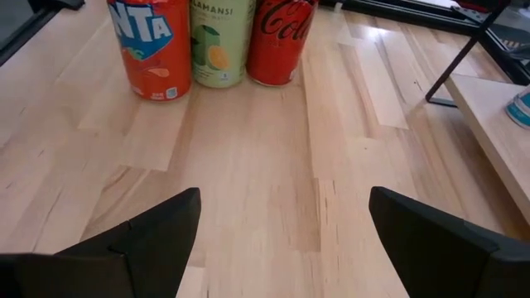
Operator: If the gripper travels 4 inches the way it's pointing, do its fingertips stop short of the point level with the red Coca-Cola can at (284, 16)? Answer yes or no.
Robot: Yes.
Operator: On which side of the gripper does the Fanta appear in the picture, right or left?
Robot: Left.
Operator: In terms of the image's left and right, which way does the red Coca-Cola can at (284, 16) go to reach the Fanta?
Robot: Left.
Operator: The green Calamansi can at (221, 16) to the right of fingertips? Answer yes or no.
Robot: No.
